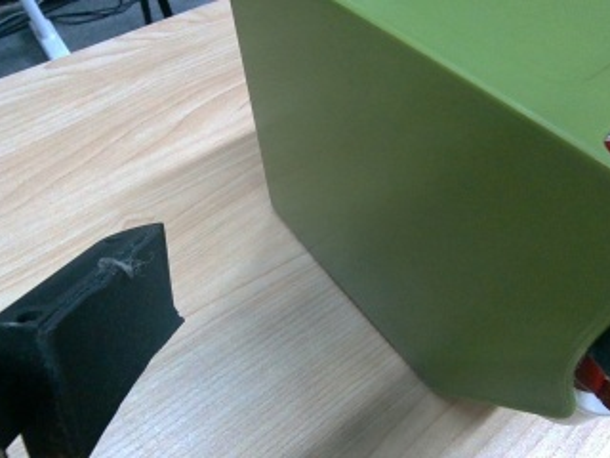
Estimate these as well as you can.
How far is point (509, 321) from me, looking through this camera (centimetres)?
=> Its depth is about 9.4 cm.
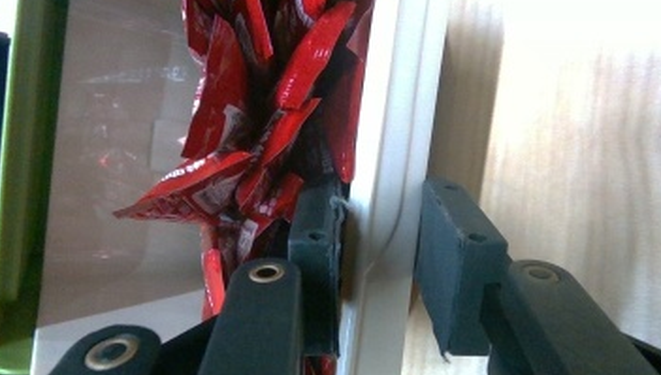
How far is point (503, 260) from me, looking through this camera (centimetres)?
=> Its depth is about 7.2 cm.
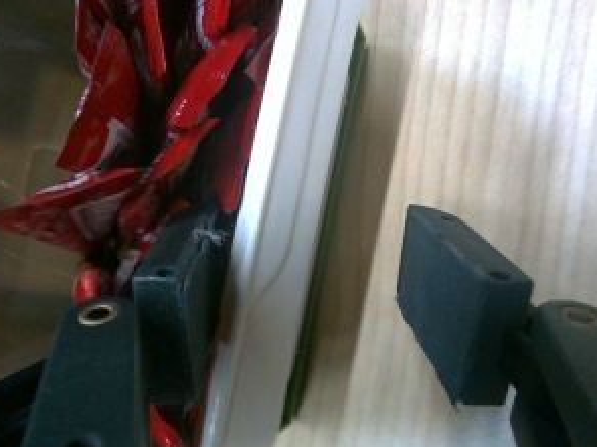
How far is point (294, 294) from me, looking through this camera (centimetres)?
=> Its depth is about 10.0 cm.
